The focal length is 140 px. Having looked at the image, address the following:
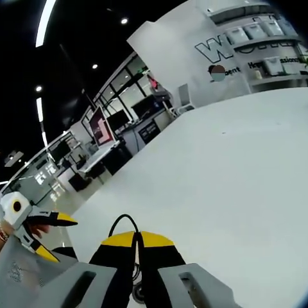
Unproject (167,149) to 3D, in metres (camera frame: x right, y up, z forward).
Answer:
(0.060, 0.018, 0.589)

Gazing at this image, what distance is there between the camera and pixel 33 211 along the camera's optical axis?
194mm

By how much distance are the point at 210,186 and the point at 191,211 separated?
0.072 metres

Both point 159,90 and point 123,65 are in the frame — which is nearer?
point 159,90

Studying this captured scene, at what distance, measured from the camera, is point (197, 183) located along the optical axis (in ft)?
1.001

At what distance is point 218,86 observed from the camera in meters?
1.653

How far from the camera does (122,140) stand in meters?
0.845

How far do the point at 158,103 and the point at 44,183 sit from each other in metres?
4.842

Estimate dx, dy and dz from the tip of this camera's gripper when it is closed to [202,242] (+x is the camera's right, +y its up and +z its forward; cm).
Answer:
(9.2, -6.5, 5.3)

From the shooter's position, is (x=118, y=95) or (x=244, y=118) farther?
(x=118, y=95)

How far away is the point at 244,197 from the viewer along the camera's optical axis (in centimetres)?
20.1

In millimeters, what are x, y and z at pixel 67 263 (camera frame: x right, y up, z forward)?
(-208, -273, 203)

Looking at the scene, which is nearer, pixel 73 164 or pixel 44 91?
pixel 44 91

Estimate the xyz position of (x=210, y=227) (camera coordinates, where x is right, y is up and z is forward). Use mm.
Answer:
(99, -119, 190)

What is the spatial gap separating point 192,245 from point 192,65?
2.319m

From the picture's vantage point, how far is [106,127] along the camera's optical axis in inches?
28.74

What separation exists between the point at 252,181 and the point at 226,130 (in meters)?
0.296

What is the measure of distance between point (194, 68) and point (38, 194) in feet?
19.740

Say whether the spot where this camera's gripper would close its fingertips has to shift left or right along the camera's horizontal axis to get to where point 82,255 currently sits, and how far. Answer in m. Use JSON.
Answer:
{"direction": "left", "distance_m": 0.166}

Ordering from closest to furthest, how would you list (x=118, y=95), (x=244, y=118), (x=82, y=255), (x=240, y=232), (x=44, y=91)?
(x=240, y=232) → (x=82, y=255) → (x=244, y=118) → (x=44, y=91) → (x=118, y=95)

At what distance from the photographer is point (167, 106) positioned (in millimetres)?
2484

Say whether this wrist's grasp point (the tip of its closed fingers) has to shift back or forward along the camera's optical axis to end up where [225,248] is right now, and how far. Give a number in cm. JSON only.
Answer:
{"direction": "forward", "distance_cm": 2.2}

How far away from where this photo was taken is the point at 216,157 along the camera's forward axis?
35.5cm

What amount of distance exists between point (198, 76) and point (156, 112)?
1000mm

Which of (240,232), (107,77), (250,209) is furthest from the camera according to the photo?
(107,77)

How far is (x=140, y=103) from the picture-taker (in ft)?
10.776

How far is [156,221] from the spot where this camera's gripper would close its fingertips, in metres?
0.161
